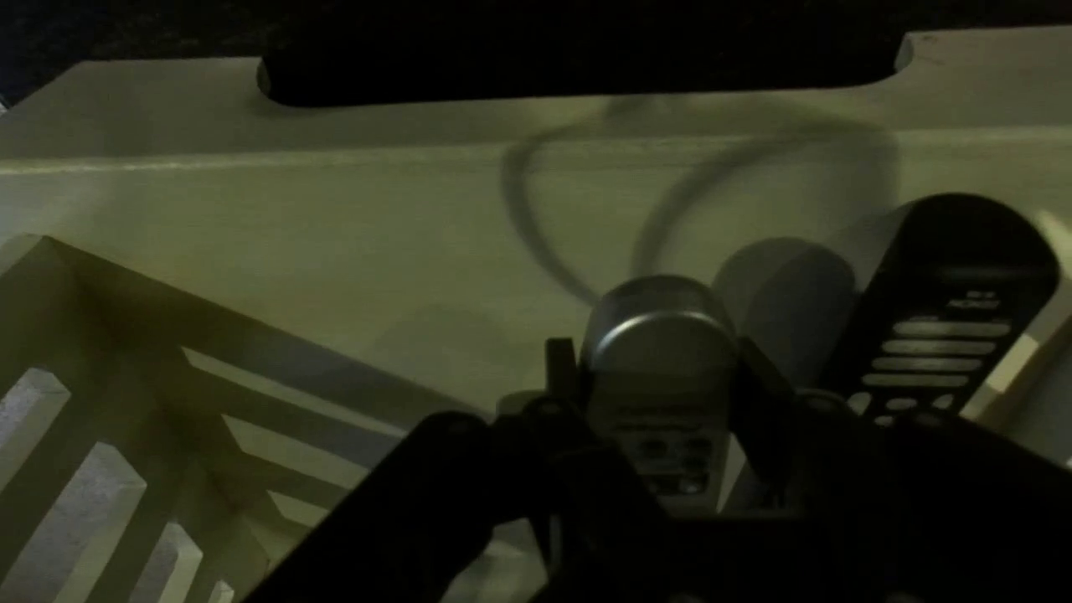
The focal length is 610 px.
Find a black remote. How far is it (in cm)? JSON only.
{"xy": [946, 310], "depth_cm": 19.2}
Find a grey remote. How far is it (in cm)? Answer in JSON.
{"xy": [662, 334], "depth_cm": 15.4}
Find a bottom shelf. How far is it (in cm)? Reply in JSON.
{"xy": [334, 218], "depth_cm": 20.3}
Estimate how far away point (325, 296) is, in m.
0.23
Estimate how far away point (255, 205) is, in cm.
20.1
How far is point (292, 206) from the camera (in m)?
0.20
